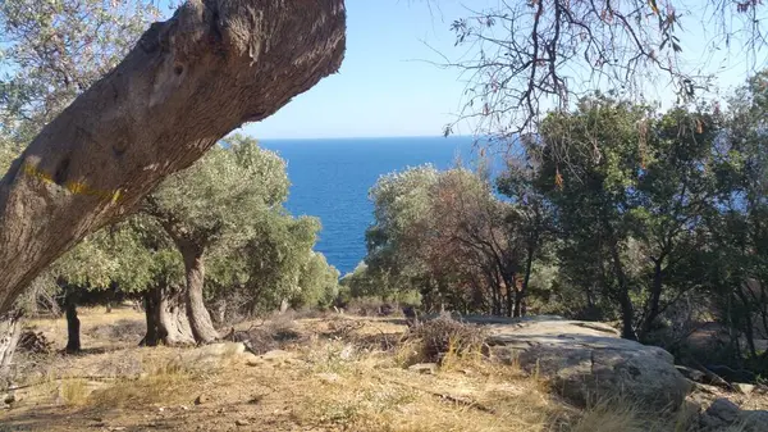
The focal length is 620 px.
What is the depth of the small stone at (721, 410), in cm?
635.9
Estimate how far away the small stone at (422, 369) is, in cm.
674.6
